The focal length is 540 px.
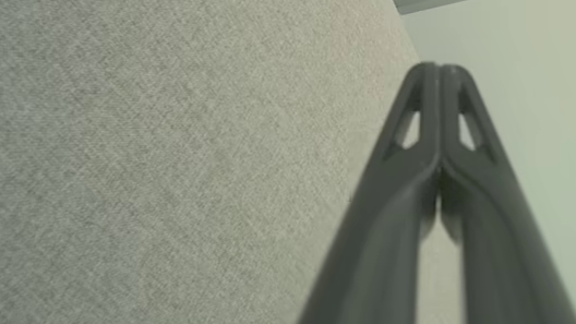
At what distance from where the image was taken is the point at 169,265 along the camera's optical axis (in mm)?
230

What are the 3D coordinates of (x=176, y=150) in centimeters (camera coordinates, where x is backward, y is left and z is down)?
(-23.3, 4.3, -0.6)

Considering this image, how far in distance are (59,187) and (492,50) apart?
0.818 metres

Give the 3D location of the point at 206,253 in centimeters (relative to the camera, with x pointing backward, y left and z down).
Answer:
(-24.5, 3.1, 3.6)

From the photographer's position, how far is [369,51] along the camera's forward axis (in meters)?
0.395

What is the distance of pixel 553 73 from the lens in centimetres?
85.8

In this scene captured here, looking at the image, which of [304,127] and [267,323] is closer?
[267,323]

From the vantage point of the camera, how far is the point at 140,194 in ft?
0.721

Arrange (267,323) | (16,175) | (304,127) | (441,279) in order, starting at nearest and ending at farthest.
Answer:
(16,175), (267,323), (304,127), (441,279)

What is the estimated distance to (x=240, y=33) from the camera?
0.268 meters

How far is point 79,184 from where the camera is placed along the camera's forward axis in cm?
20.1

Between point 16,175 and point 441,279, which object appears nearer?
point 16,175

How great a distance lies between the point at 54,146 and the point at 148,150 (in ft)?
0.118

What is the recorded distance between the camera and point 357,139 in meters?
0.359

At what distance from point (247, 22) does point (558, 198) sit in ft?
3.231

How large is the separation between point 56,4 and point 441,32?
780mm

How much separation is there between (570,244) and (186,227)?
3.698 ft

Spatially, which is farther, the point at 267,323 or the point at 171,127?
the point at 267,323

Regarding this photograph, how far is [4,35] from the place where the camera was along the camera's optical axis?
7.15 inches

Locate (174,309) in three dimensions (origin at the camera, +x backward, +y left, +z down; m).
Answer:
(-0.231, 0.041, 0.054)

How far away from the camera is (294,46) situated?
1.006ft

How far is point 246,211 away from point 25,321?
0.318ft

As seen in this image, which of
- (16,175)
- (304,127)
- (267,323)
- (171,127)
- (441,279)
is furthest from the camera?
(441,279)
